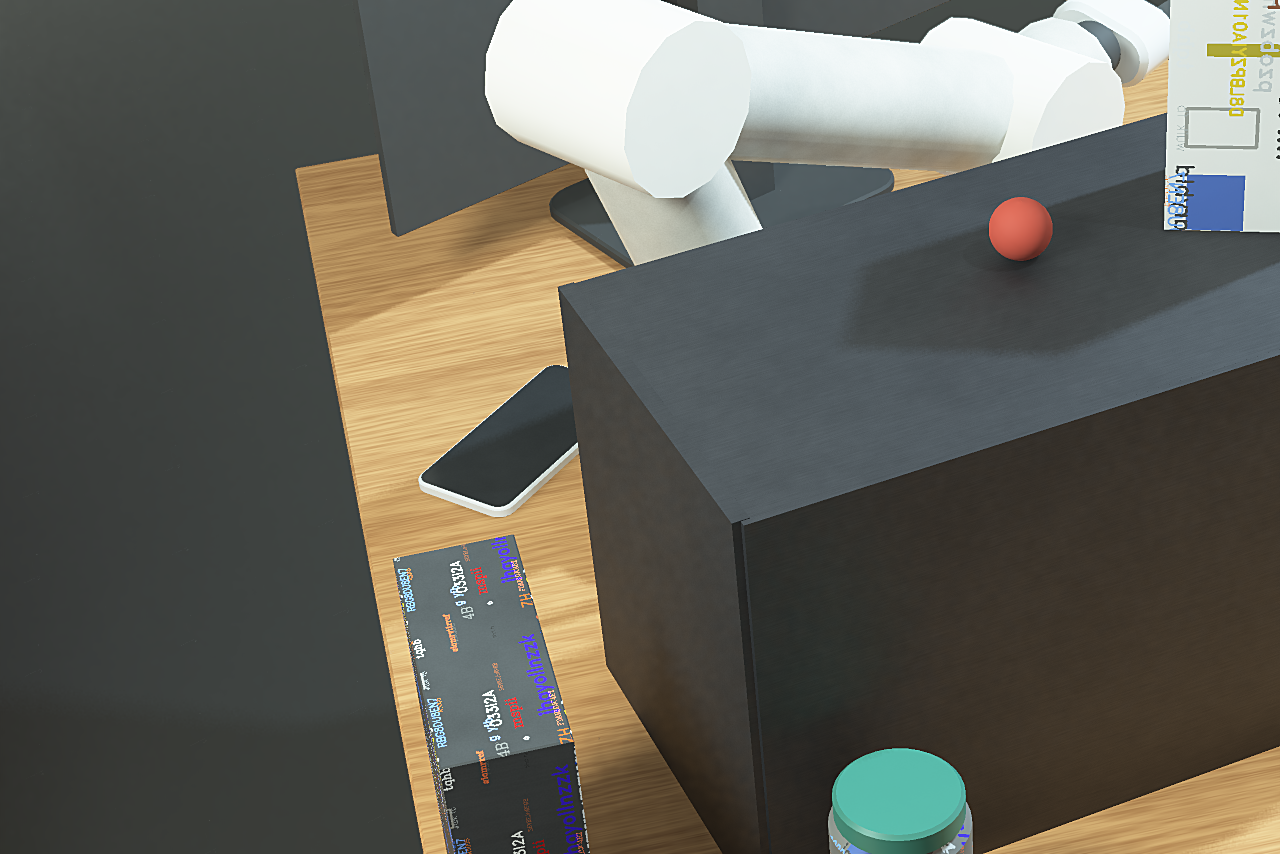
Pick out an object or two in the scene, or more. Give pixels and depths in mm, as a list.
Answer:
- ball (1020,229): 1346 mm

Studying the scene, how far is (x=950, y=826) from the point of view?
1.24 m

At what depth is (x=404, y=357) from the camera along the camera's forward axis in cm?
182.7

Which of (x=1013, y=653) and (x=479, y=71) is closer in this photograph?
(x=1013, y=653)

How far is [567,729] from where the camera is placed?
1.18 meters

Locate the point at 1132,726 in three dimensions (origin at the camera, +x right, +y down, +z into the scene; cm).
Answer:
(25.8, 15.7, 137.9)

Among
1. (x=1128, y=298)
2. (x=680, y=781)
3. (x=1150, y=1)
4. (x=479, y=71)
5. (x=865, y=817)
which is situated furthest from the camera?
(x=1150, y=1)

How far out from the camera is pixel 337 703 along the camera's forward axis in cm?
274.6

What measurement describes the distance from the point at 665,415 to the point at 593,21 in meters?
0.25

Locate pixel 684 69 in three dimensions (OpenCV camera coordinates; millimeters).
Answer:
(24, -191, 1407)

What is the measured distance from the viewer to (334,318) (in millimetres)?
1877

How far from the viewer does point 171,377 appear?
10.771 ft

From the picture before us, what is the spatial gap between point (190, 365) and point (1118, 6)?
1.78 metres

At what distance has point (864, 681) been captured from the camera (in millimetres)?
1287

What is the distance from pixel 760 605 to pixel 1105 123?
0.58m

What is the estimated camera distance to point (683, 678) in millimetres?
1375

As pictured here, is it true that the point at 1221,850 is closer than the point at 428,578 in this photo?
No

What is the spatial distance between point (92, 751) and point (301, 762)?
22.6 cm
